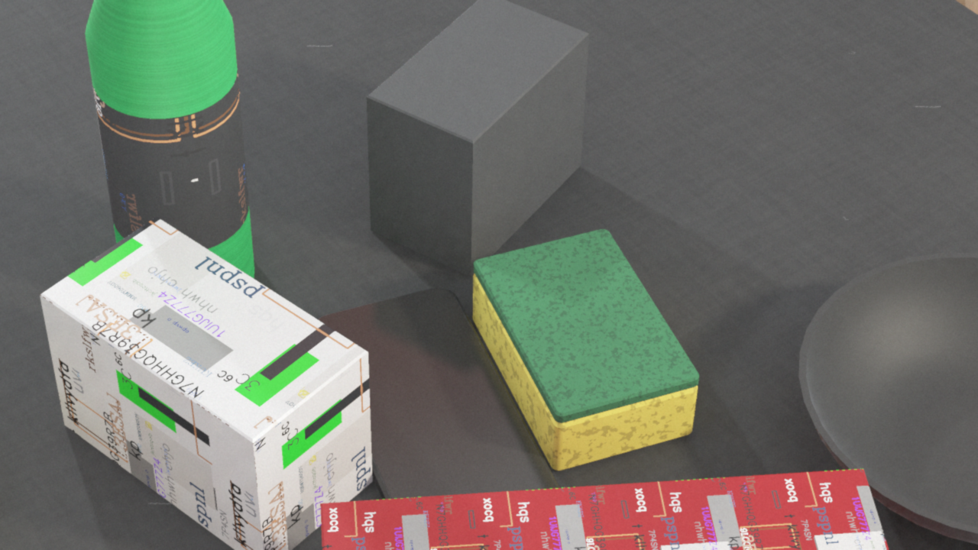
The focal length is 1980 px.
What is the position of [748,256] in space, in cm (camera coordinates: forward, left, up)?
(92.1, -12.1, 0.9)

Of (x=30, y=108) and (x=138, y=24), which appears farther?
(x=30, y=108)

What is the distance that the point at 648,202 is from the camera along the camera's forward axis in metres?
0.95

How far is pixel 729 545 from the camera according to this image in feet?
2.33

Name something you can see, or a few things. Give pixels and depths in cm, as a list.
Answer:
- phone [438, 402]: 83.9 cm
- sponge [583, 348]: 82.5 cm

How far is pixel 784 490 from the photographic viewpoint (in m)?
0.73

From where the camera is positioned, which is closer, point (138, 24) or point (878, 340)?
point (138, 24)

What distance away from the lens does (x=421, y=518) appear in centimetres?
71.8

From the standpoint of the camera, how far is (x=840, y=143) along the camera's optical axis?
982mm

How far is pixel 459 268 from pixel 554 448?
12.7 centimetres

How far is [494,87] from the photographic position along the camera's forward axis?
0.88 m

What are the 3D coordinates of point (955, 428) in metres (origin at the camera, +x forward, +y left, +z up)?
(0.839, -0.197, -0.065)

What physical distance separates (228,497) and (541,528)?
0.13m

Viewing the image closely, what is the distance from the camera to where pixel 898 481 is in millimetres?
817

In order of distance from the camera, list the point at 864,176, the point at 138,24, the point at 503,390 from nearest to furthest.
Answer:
the point at 138,24, the point at 503,390, the point at 864,176

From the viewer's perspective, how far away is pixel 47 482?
0.81 metres

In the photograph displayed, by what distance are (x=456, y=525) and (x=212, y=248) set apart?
0.680 feet

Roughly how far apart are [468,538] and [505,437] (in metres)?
0.12
